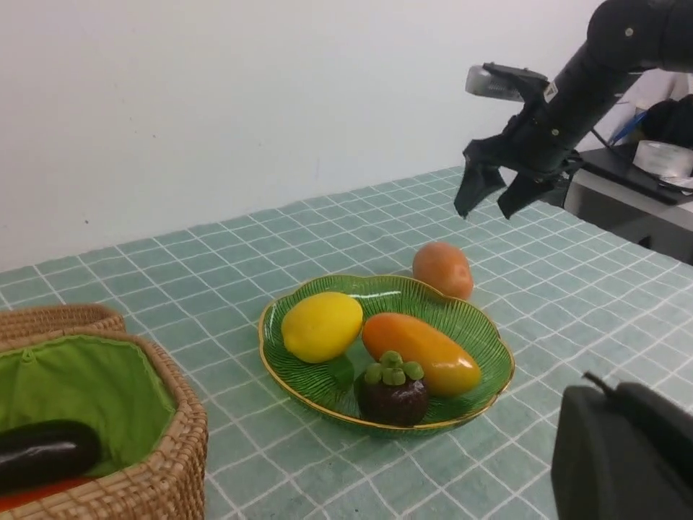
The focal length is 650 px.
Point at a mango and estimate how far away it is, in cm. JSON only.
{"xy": [395, 333], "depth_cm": 58.7}
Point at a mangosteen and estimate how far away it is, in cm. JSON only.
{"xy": [393, 399], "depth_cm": 52.6}
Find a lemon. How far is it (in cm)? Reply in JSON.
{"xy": [322, 323], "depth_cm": 59.2}
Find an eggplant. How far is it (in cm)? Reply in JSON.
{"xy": [40, 453], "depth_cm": 42.7}
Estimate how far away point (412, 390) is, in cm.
53.1
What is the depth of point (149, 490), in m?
0.349
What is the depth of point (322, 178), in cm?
91.4
